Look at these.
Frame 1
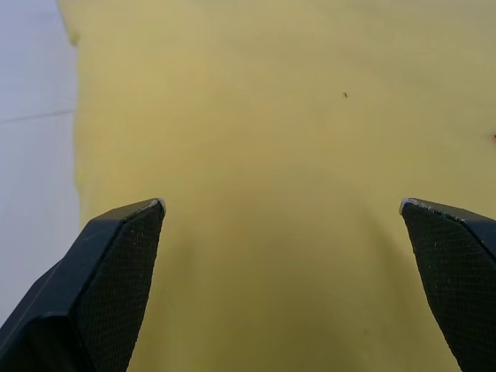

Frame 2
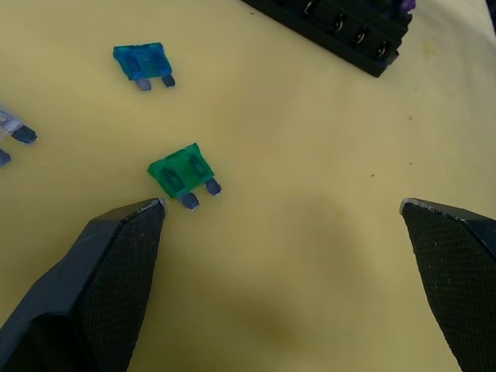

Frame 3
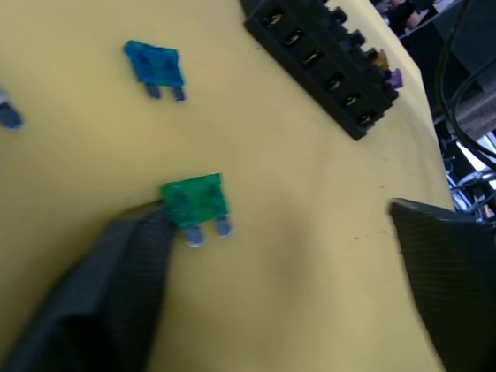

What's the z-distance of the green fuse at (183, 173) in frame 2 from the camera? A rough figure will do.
11 centimeters
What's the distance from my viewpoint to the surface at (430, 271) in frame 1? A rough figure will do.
9 centimeters
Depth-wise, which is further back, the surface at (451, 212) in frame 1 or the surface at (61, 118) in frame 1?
The surface at (61, 118) in frame 1
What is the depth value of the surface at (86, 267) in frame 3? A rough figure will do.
6 centimeters
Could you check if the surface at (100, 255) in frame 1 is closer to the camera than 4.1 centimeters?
No
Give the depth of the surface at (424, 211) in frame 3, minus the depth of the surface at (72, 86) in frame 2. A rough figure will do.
-3 centimeters
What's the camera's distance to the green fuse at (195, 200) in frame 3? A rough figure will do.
10 centimeters
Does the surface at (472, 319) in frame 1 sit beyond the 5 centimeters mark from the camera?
Yes
